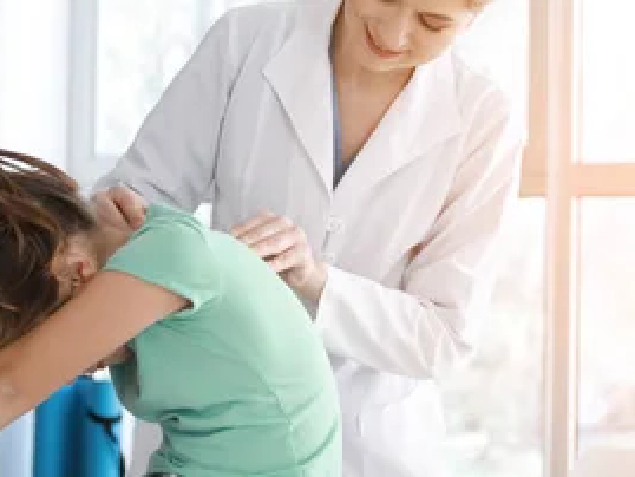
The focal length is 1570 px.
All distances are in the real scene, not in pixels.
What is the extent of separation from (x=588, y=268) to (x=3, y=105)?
4.21 feet

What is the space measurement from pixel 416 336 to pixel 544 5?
1.39 m

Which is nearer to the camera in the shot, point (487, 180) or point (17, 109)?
point (487, 180)

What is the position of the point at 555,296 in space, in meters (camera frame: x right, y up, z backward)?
(0.48, -0.12, -3.16)

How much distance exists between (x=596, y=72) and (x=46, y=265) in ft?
6.31

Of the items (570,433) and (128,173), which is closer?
(128,173)

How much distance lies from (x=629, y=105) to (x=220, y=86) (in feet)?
4.28

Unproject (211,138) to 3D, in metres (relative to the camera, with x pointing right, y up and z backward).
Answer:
(-0.14, 0.14, -2.15)

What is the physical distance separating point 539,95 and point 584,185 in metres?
0.20

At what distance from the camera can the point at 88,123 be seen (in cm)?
366

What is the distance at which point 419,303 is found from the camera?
201cm

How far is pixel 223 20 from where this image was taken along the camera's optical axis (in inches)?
86.0

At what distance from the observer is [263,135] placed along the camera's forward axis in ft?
6.91

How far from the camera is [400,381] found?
2.10 metres

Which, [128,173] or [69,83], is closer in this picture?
[128,173]

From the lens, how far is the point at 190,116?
2145 millimetres

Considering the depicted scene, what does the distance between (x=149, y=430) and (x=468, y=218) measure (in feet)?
1.65

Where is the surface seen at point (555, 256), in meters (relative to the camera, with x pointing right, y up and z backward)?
(0.48, -0.04, -3.15)

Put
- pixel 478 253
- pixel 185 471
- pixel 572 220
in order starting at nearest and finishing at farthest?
pixel 185 471 → pixel 478 253 → pixel 572 220

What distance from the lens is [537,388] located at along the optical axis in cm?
326

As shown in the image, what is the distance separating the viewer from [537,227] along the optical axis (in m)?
3.28

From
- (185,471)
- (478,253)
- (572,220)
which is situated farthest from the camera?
(572,220)

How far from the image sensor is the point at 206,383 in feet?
5.17
